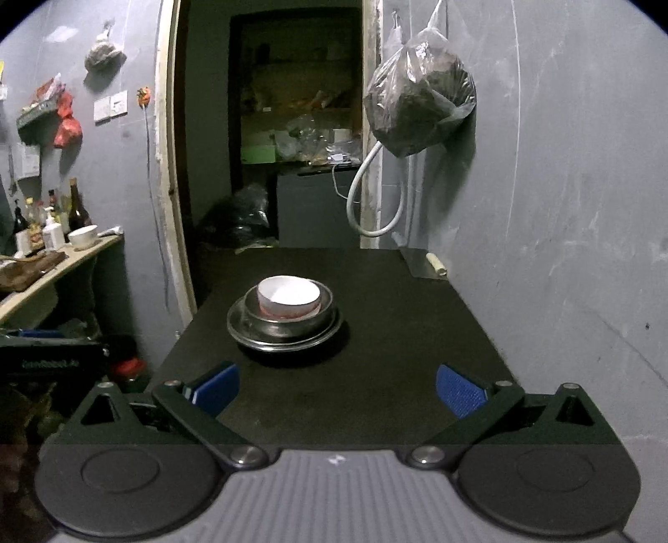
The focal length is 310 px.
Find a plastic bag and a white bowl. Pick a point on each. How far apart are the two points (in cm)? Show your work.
Plastic bag: pixel (421, 95), depth ~ 44.2 cm
White bowl: pixel (284, 296), depth ~ 40.7 cm
Gap in the image plane ~ 40.0 cm
Depth gap = 44.2 - 40.7 = 3.5 cm
Total distance = sqrt(gap in the image plane**2 + depth gap**2) = sqrt(40.0**2 + 3.5**2) = 40.2 cm
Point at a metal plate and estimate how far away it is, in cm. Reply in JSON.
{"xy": [240, 331], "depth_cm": 40.6}
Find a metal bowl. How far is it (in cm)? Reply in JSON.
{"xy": [309, 325], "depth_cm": 39.8}
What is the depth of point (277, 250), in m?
0.776
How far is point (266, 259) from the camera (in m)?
0.727
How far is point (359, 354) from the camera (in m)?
0.414
